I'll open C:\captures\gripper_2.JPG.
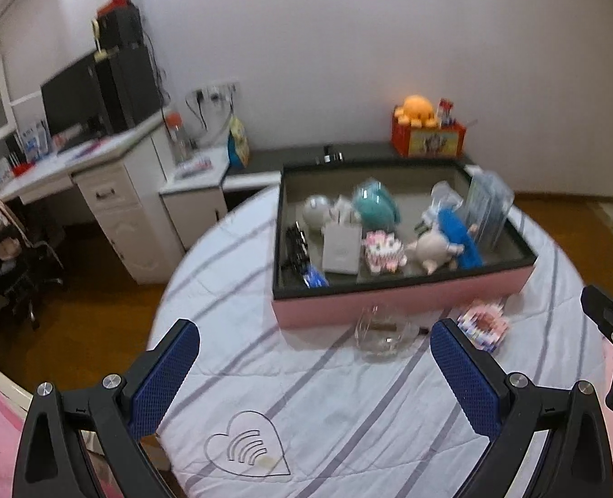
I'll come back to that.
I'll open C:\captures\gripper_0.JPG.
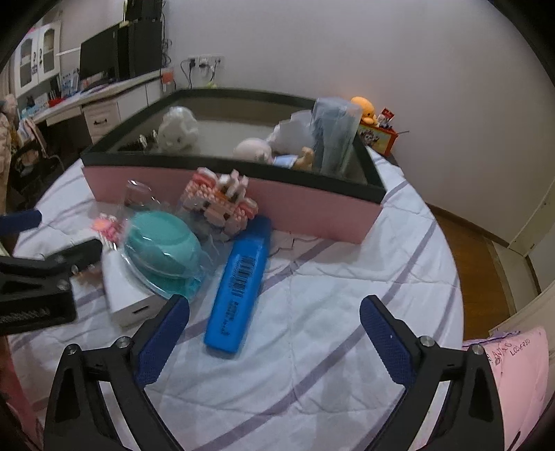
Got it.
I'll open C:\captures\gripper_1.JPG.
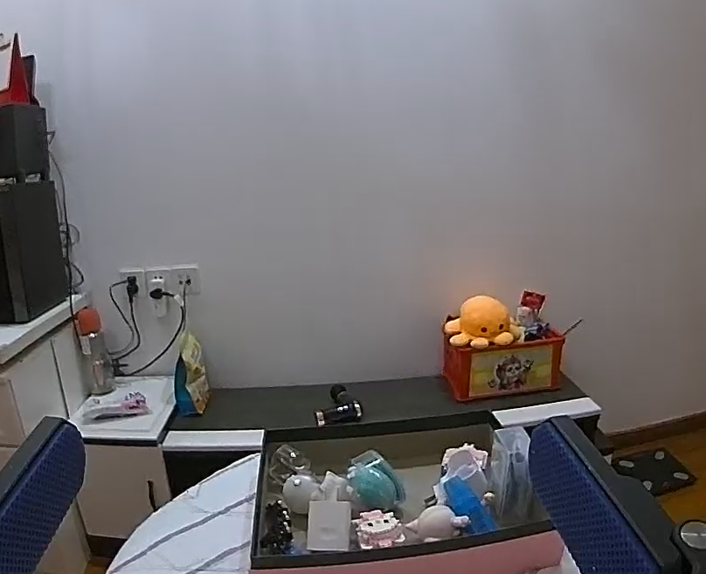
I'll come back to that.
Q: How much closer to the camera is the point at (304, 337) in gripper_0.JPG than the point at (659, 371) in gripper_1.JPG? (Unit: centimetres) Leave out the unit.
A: 162.5
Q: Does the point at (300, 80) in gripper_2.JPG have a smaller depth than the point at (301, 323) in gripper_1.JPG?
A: Yes.
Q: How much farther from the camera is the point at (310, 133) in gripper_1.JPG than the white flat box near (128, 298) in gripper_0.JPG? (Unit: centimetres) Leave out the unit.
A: 137.8
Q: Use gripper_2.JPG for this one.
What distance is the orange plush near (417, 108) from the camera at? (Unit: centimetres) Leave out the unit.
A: 102.5
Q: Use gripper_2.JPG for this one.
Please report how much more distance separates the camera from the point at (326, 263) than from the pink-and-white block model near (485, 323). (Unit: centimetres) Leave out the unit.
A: 7.2
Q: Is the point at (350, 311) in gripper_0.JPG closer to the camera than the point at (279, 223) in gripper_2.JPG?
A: Yes.
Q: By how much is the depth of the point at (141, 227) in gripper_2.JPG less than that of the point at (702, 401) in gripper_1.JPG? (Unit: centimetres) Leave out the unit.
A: 76.6
